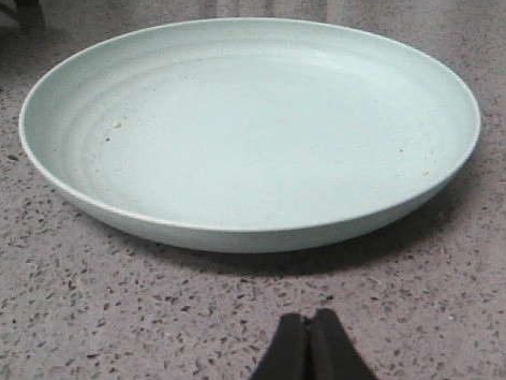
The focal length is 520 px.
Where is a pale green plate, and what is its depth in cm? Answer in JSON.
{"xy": [237, 134], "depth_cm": 26.3}
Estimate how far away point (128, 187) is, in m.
0.225
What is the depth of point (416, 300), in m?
0.185
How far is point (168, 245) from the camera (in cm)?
20.2
